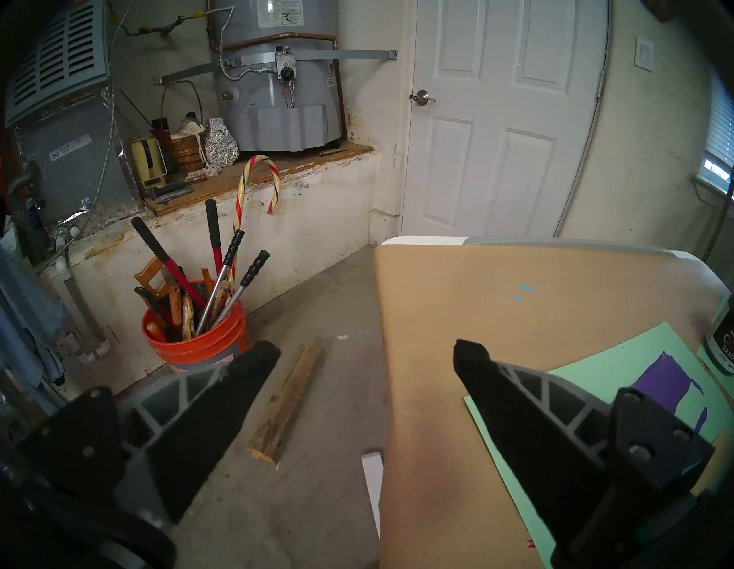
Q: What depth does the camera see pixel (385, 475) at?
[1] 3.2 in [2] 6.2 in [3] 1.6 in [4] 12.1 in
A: 2
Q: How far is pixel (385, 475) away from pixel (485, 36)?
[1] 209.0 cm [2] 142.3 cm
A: 2
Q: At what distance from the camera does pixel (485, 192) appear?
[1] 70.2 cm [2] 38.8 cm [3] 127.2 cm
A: 3
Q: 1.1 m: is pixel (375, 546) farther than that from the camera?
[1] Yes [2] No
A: 2
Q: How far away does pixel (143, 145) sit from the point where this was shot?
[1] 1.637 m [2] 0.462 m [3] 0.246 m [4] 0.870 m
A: 4
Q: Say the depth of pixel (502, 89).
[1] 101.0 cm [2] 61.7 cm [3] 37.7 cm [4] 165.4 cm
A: 1
